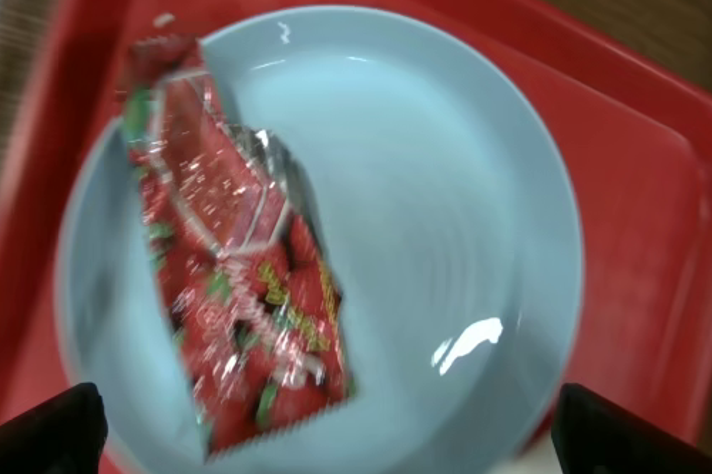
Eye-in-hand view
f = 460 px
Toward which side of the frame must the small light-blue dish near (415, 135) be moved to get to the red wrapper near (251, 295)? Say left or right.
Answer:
left
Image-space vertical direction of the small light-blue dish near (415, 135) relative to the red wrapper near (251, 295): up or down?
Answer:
up
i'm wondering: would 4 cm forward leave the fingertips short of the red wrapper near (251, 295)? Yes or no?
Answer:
yes
